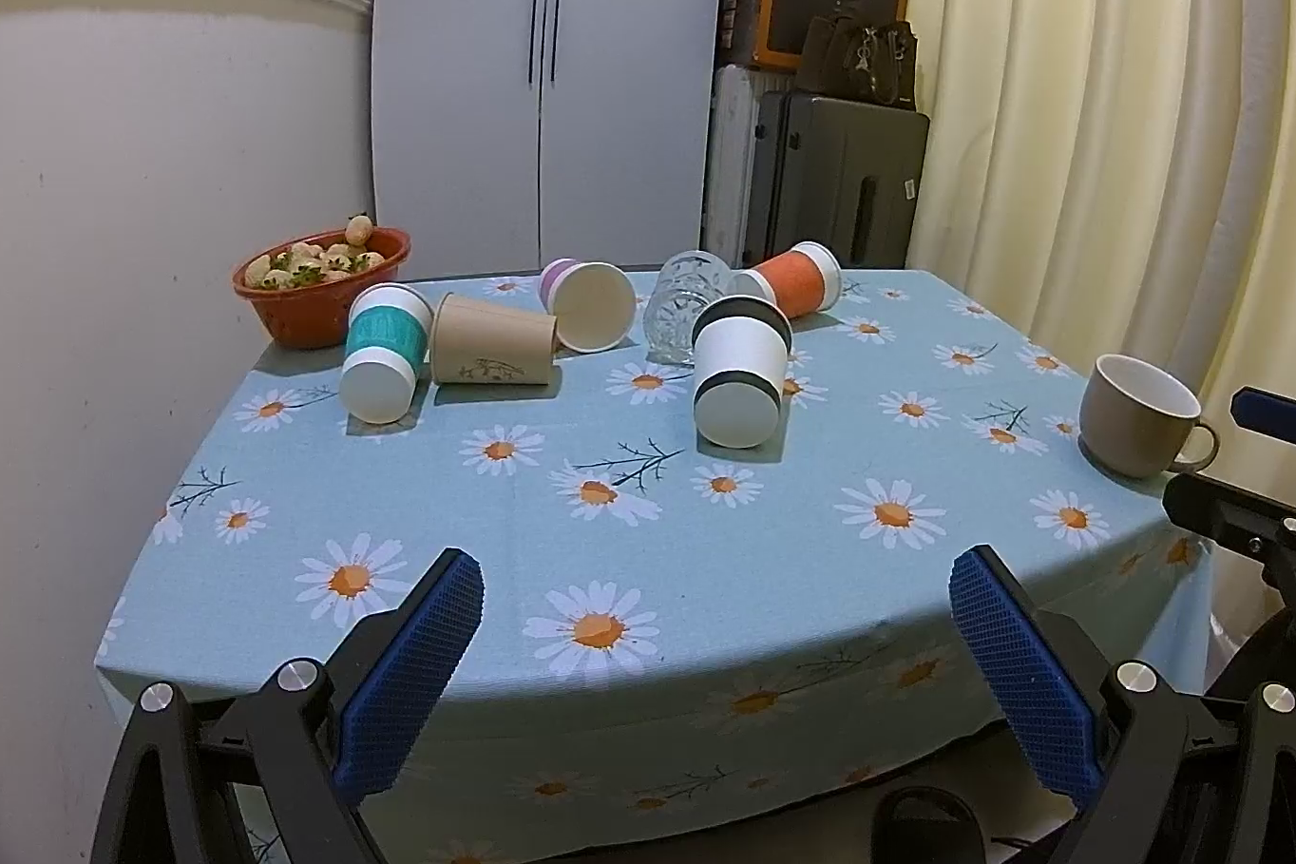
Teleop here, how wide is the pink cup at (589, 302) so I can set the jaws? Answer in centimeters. about 7.7 centimeters
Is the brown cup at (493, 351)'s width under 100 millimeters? yes
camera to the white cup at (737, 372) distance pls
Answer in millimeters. about 358 millimeters
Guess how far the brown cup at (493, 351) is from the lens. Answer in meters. about 0.389 meters
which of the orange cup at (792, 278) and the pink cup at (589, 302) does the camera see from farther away the orange cup
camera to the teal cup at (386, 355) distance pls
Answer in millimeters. about 344 millimeters
